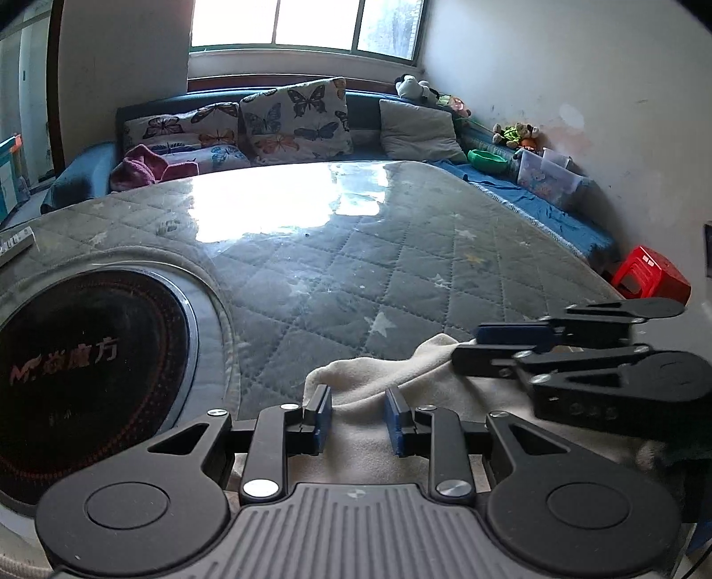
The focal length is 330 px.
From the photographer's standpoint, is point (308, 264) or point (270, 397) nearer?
point (270, 397)

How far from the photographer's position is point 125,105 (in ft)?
3.700

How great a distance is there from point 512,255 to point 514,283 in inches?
2.58

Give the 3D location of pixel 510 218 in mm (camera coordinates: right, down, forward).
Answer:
(242, -150, 468)

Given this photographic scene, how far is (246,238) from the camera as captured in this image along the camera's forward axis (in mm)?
309

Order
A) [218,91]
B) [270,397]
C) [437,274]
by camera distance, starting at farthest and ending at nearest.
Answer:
[218,91], [437,274], [270,397]

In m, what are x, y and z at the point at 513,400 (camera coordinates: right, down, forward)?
(0.095, 0.053, 0.179)

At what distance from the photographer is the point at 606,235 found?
1428mm

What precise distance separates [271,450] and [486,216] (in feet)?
1.538

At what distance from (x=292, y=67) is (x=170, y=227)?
7.771 feet

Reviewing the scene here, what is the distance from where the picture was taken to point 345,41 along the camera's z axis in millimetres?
2003

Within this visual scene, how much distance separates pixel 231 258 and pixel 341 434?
0.640 feet

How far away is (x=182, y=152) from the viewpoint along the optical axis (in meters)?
1.236

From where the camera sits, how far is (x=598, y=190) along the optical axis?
1476 millimetres

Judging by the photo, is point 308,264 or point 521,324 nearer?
point 521,324

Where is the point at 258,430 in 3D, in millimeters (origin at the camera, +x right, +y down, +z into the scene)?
(-28, 33, 86)

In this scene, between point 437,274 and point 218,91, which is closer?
point 437,274

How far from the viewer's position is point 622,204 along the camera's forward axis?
1.359 metres

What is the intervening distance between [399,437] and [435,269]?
0.231 m

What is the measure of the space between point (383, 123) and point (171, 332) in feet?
6.650

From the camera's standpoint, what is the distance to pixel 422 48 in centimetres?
221.8

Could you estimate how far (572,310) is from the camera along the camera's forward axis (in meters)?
0.183

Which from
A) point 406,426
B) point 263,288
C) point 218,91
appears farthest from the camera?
point 218,91
